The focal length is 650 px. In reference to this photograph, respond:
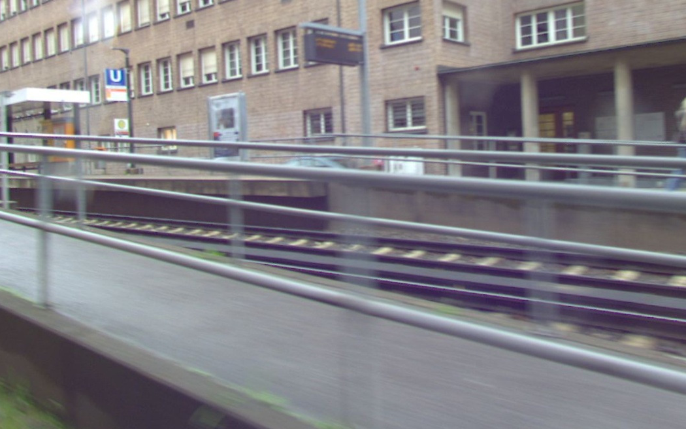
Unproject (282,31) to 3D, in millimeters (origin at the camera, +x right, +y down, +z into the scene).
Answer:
(-2410, -7090, 25582)

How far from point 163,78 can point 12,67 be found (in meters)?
17.2

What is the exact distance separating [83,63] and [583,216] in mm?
33108

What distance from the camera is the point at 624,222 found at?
376 inches

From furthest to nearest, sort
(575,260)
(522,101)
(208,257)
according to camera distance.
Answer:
(522,101) > (208,257) > (575,260)

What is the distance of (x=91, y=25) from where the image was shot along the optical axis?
118 ft

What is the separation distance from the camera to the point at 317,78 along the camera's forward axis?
2457cm

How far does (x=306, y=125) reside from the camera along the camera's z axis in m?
25.3

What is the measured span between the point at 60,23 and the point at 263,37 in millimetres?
17702

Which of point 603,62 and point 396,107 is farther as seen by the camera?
point 396,107

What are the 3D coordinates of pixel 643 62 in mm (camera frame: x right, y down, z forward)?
(8906, -4367, 19005)

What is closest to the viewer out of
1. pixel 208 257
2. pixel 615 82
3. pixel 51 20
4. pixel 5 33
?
pixel 208 257

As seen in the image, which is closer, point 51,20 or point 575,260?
point 575,260

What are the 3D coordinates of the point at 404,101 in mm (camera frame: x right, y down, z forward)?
(2122, -3770, 22192)

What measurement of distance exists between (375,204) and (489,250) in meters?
3.22

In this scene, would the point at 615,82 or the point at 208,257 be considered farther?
the point at 615,82

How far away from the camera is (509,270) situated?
9202 mm

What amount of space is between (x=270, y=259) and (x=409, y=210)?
11.3 ft

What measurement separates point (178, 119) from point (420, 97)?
13795 millimetres

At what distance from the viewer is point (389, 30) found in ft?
74.1

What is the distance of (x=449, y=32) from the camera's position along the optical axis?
900 inches

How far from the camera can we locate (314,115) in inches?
991

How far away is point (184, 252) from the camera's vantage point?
10899 mm
